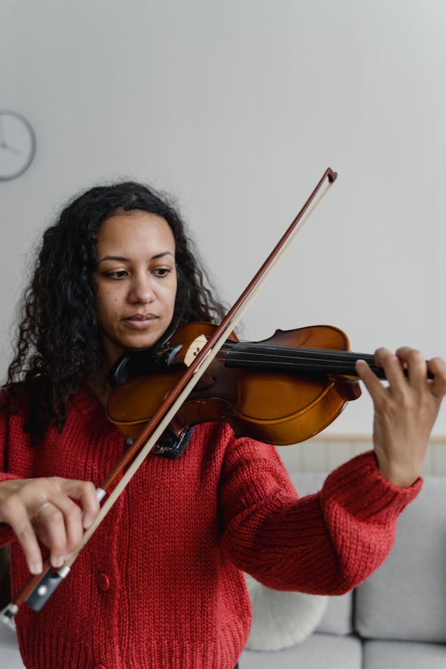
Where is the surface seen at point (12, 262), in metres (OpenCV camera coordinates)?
(-0.83, -0.28, 2.55)

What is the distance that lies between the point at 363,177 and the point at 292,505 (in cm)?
165

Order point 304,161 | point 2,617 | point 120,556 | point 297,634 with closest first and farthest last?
point 2,617 → point 120,556 → point 297,634 → point 304,161

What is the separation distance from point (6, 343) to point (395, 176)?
1.60 metres

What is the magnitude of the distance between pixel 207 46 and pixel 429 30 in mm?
767

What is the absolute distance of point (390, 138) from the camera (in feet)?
7.24

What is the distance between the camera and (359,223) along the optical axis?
2240 mm

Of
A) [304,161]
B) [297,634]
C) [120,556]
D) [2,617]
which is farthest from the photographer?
[304,161]

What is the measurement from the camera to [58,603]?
970 mm

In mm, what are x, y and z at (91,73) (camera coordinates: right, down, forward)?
(-502, -999, 2469)

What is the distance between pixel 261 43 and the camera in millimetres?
2281

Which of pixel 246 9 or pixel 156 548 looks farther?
pixel 246 9

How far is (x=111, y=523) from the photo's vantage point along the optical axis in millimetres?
958

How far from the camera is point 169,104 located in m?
2.40

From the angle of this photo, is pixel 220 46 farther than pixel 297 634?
Yes

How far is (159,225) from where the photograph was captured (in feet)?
3.46

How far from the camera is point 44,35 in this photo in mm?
2496

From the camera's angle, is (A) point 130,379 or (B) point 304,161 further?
(B) point 304,161

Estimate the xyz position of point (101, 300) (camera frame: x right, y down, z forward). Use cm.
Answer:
(-19, -6, 103)

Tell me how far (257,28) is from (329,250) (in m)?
0.83

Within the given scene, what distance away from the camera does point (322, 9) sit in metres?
2.21

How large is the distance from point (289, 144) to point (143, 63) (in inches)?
25.4

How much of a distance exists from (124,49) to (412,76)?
1058 millimetres
